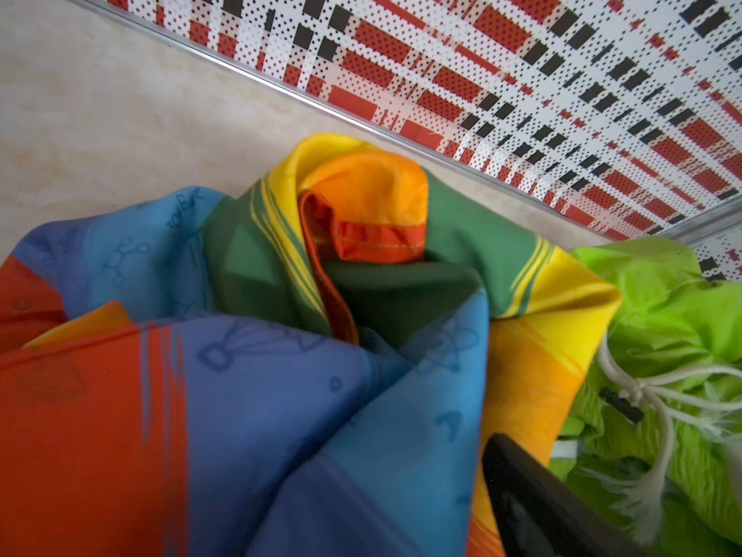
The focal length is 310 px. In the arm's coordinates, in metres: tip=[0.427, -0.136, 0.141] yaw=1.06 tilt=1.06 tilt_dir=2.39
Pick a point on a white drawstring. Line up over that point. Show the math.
White drawstring: at (640, 390)
Spot straight below the gripper: (249, 469)
Offset right in the picture ≈ 0.225 m
Offset up in the picture ≈ 0.039 m
Picture right, in the arm's axes = (cos(yaw), sin(yaw)) = (cos(1.06), sin(1.06)) = (0.489, 0.872)
Picture up, in the arm's axes = (-sin(yaw), cos(yaw)) = (-0.872, 0.489)
Move = offset right × picture right + offset up × picture up = 0.225 × (0.489, 0.872) + 0.039 × (-0.872, 0.489) = (0.076, 0.215) m
Target = tip + move = (0.427, -0.136) + (0.076, 0.215) = (0.503, 0.079) m
Length of the move = √(0.076² + 0.215²) = 0.228 m
Lined up before the move (within 0.02 m)? 0.228 ≥ 0.02, so no
